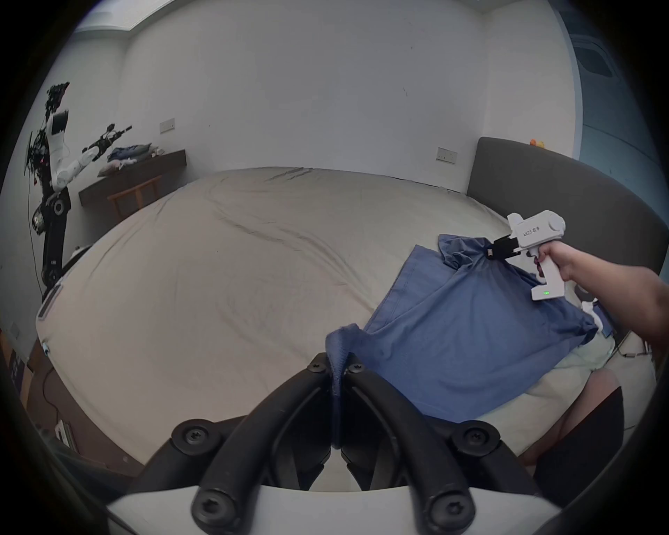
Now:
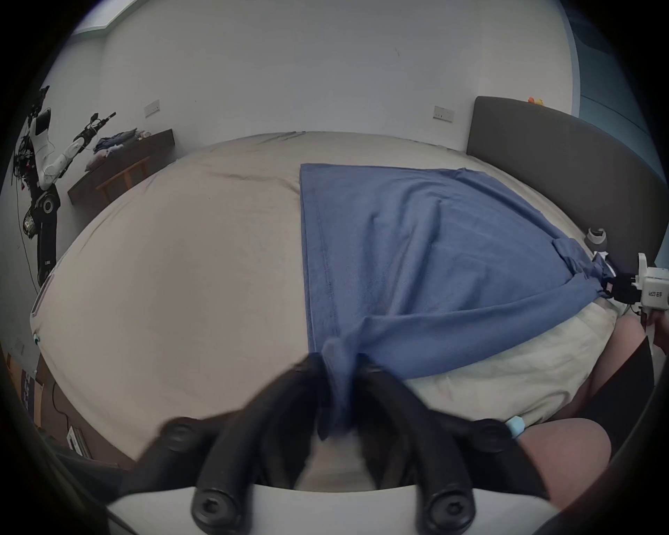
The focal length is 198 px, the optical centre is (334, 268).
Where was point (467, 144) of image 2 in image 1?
[468, 185]
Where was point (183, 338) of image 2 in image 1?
[202, 392]
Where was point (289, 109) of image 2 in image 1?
[298, 144]
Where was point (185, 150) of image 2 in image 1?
[196, 173]
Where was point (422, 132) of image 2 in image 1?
[425, 174]
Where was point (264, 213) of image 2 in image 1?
[265, 283]
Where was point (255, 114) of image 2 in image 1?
[266, 146]
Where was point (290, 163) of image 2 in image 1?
[293, 217]
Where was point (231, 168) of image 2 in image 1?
[238, 214]
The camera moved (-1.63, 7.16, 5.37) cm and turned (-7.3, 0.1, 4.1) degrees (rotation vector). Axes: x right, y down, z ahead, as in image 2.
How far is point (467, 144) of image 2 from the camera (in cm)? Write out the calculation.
In image 1: (468, 185)
Lens distortion: too large to triangulate
Estimated depth ~ 110.3 cm
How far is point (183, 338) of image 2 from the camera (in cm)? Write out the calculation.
In image 1: (202, 392)
Lens distortion: too large to triangulate
Estimated depth ~ 12.7 cm
